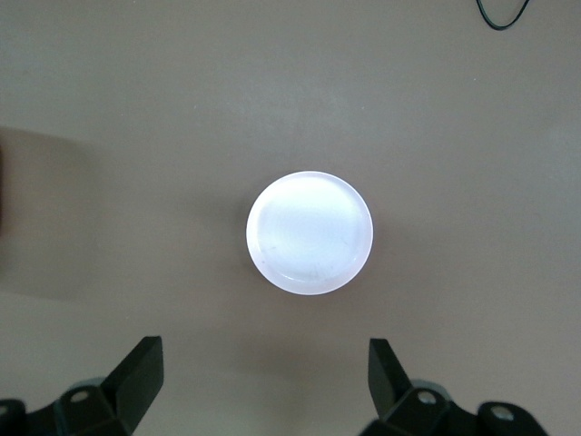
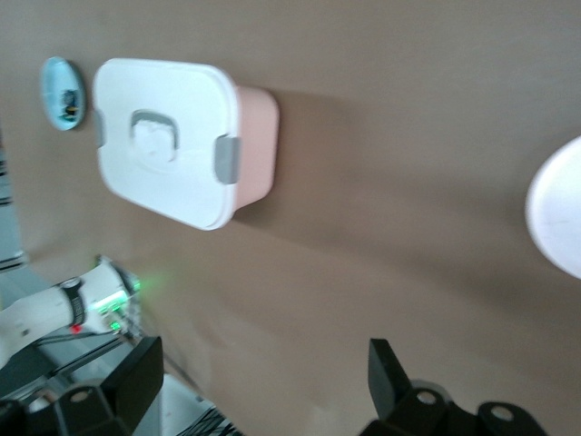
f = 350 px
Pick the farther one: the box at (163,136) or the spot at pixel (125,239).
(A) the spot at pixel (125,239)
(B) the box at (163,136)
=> A
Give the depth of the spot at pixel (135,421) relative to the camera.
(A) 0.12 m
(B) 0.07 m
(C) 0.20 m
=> A
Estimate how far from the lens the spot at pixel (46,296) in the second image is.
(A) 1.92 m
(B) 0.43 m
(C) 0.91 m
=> C
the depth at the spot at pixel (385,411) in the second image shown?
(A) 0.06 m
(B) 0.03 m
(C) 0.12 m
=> C
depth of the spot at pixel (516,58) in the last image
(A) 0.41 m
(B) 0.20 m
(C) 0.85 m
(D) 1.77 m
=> A
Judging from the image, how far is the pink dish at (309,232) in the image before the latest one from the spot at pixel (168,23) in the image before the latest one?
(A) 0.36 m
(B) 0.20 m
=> A
